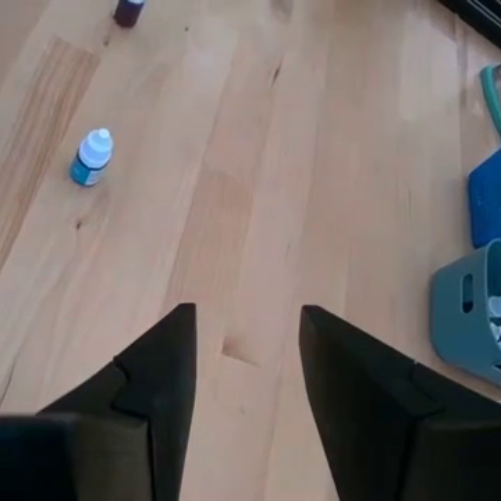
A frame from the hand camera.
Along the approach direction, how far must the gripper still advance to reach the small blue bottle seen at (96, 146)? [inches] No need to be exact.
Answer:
6 in.
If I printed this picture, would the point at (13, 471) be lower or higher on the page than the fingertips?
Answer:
Lower.
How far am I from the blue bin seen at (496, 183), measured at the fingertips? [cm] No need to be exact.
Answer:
43 cm.
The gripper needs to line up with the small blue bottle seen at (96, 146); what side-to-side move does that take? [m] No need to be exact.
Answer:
0.08 m left.
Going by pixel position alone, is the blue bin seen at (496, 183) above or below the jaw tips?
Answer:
Above.
